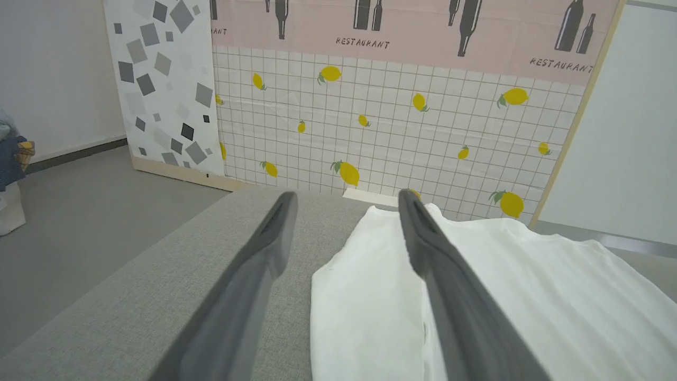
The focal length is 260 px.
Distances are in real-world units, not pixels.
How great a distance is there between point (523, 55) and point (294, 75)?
735mm

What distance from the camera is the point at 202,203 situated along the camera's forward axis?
1.143 m

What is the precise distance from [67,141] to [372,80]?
1.704 meters

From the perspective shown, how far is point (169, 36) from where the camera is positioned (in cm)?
100.3

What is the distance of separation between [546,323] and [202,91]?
123.1 cm

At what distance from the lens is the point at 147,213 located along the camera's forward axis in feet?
3.477

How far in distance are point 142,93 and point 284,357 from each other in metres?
1.365

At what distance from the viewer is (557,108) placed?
774mm

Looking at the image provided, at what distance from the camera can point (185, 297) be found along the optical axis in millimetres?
271

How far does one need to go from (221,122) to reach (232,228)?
0.844 metres

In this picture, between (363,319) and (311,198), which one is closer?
(363,319)

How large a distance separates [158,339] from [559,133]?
42.31 inches

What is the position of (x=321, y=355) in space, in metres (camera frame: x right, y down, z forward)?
(-0.013, 0.154, 0.225)

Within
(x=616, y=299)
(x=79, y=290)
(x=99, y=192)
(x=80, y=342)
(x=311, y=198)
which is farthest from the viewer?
(x=99, y=192)

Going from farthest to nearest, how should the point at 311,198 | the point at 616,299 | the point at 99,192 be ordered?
the point at 99,192, the point at 311,198, the point at 616,299

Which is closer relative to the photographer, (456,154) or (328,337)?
(328,337)

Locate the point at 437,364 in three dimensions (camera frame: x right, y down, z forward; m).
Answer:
(0.086, 0.158, 0.216)

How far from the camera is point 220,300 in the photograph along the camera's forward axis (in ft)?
0.223

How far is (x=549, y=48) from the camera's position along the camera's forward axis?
727 mm

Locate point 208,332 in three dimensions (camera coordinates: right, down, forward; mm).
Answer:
(-30, 36, 60)

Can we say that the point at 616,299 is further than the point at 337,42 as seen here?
No

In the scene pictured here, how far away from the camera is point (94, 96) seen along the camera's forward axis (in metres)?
1.446

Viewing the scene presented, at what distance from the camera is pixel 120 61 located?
3.641 ft
